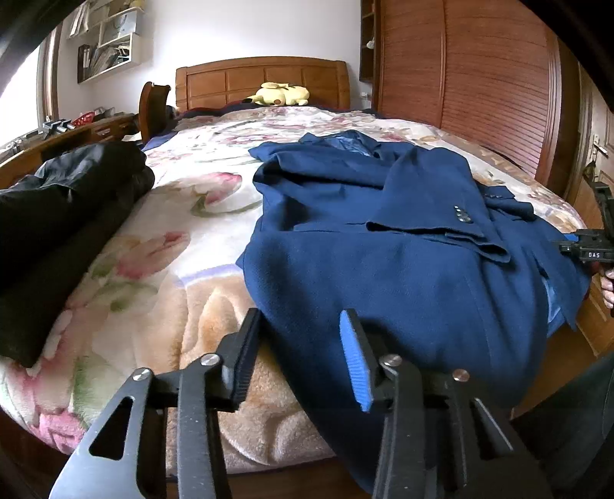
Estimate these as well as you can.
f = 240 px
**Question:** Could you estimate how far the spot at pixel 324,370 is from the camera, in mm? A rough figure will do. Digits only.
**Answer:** 101

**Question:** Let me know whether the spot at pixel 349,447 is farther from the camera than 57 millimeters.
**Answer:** yep

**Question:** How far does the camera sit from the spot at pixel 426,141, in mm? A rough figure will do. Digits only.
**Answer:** 756

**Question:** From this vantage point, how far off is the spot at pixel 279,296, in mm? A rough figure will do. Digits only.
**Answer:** 124

